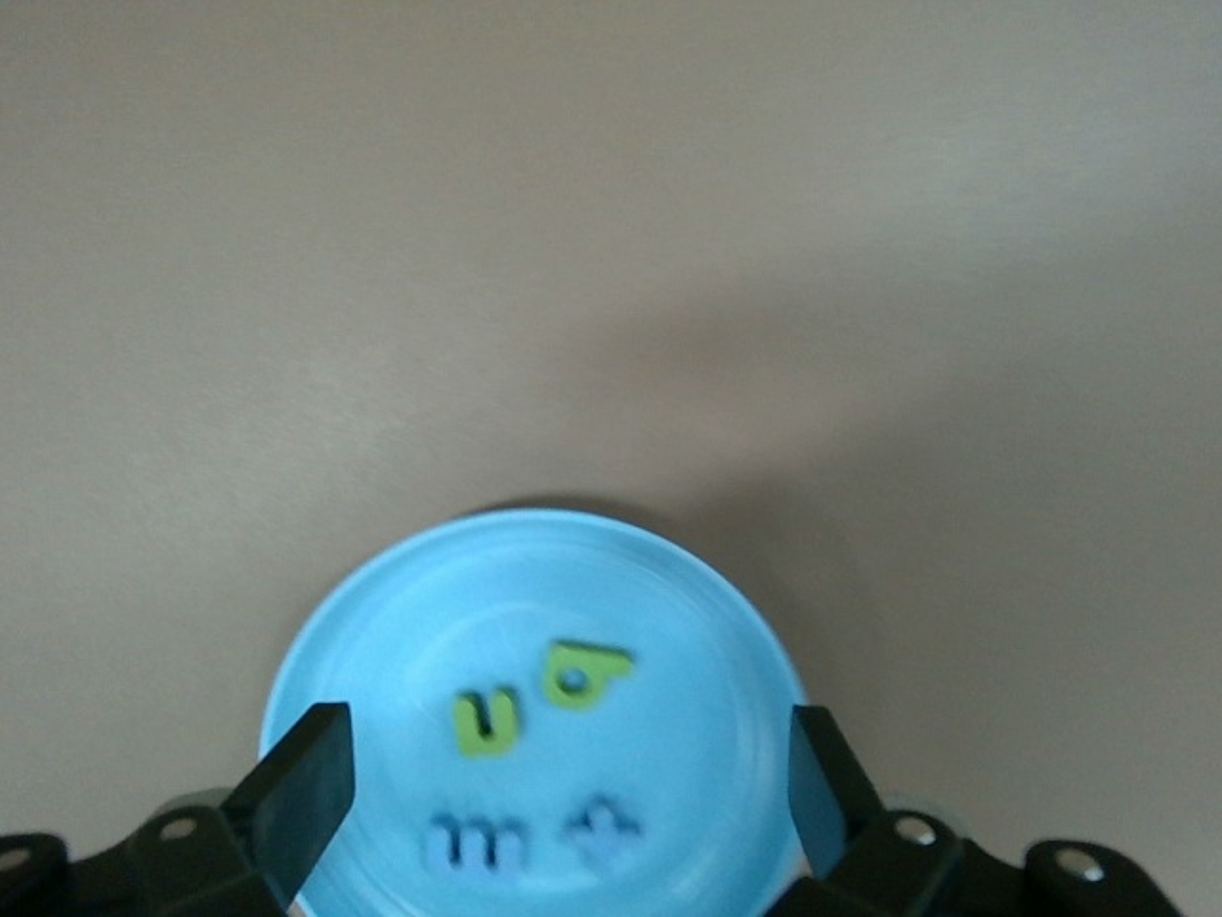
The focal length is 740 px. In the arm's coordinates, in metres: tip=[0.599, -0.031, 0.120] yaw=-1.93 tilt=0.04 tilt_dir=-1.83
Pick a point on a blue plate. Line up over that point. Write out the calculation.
Blue plate: pixel (537, 574)
Spot straight below the gripper: (579, 604)
Error right in the picture ~ -0.015 m
Error up in the picture ~ 0.012 m
Picture right, in the arm's axes = (cos(yaw), sin(yaw)) = (cos(-1.93), sin(-1.93)) = (-0.352, -0.936)
Picture up, in the arm's axes = (-sin(yaw), cos(yaw)) = (0.936, -0.352)
Move = error right * picture right + error up * picture up = -0.015 * (-0.352, -0.936) + 0.012 * (0.936, -0.352) = (0.017, 0.010) m
Target = tip + move = (0.599, -0.031) + (0.017, 0.010) = (0.616, -0.021) m
Distance to move = sqrt(0.017**2 + 0.010**2) = 0.01972 m
Lined up to begin with (within 0.02 m)? 0.01972 < 0.02, so yes
